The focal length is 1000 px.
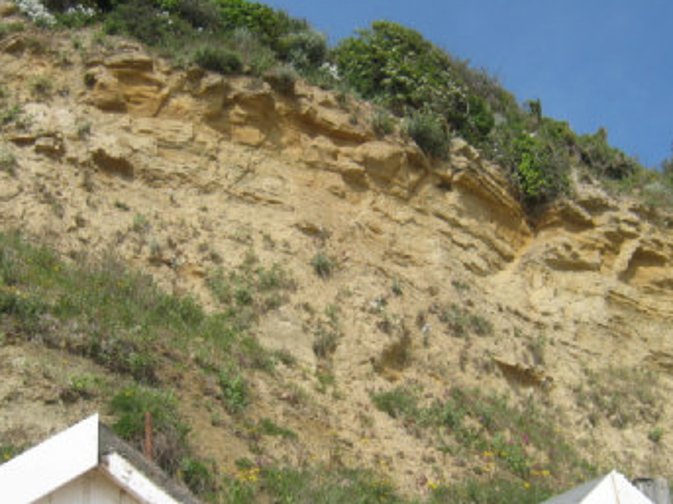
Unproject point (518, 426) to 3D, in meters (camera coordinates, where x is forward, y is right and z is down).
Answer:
(19.84, 3.66, 3.50)

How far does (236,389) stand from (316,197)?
22.4 feet

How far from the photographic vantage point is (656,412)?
22.7 metres

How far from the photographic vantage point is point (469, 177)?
24.2 m

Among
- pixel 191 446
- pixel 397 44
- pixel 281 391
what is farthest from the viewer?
pixel 397 44

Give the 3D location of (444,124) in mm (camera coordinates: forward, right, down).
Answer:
(25055, 2694, -3170)

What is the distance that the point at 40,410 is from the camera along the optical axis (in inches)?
545

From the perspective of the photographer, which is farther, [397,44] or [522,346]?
[397,44]

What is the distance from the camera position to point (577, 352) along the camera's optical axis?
2315 cm

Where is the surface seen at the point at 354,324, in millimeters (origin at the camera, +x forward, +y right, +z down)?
(19809, 353, 1446)

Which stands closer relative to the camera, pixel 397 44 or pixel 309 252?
pixel 309 252

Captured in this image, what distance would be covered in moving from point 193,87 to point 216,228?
353 centimetres

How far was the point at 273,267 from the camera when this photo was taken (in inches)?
796

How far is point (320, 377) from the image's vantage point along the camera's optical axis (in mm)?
18320

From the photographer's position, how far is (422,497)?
1651cm

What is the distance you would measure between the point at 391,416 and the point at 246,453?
12.6 ft

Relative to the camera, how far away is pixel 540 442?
19752mm

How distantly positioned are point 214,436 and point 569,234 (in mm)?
13303

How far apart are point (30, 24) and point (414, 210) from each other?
9.52 metres

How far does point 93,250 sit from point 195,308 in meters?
2.23

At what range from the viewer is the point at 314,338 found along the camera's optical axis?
19076mm

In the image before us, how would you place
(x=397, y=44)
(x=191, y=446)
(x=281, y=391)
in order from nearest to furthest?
(x=191, y=446)
(x=281, y=391)
(x=397, y=44)
